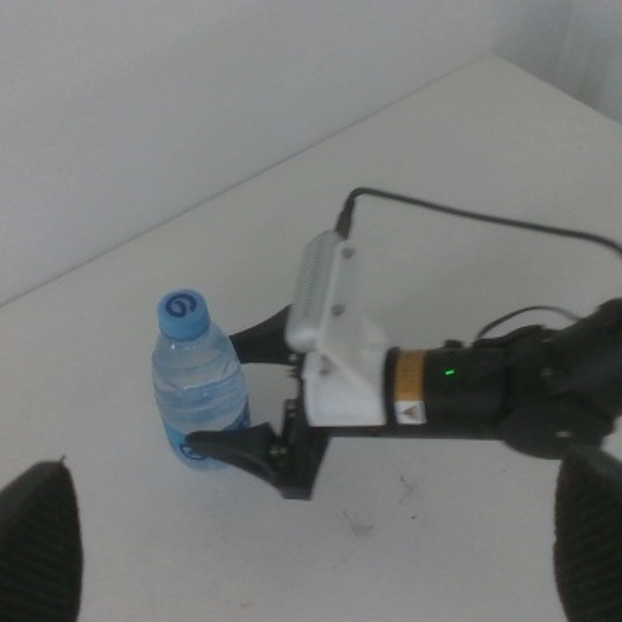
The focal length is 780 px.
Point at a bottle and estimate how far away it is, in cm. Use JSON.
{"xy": [197, 386], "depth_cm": 52.1}
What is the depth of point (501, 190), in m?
0.78
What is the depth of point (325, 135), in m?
0.85
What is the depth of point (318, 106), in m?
0.82
